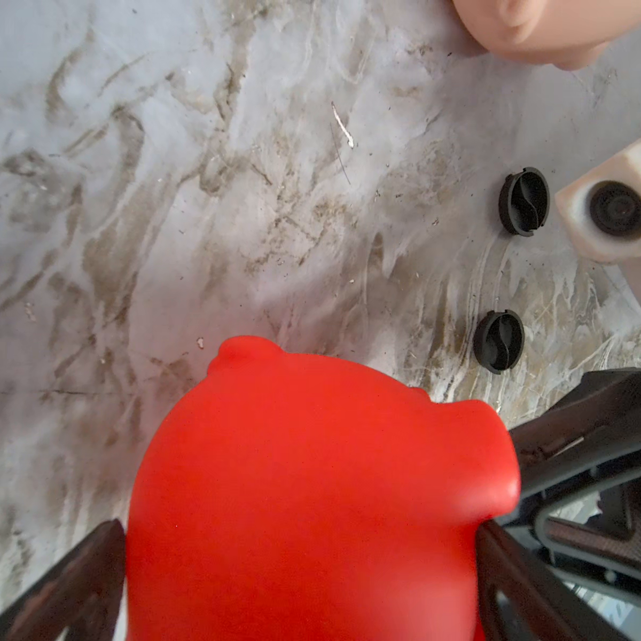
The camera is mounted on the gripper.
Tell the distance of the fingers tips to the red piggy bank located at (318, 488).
around 25 millimeters
